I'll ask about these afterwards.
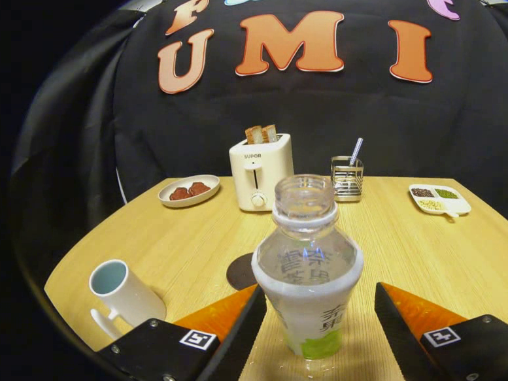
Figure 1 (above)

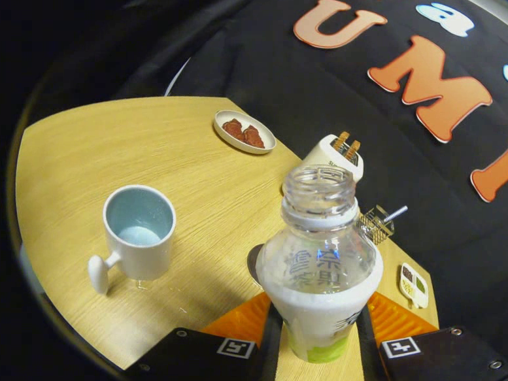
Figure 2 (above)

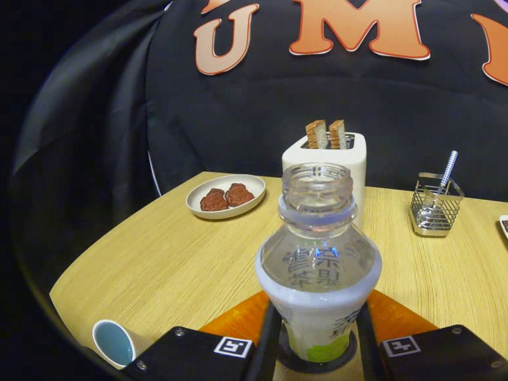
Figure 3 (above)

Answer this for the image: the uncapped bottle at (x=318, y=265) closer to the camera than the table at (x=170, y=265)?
yes

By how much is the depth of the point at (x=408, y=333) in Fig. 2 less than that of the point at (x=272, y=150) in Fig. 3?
56.1cm

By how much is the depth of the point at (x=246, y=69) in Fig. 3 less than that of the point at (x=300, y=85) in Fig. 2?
9.1cm

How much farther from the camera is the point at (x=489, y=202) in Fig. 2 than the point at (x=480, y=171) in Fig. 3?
8.4cm

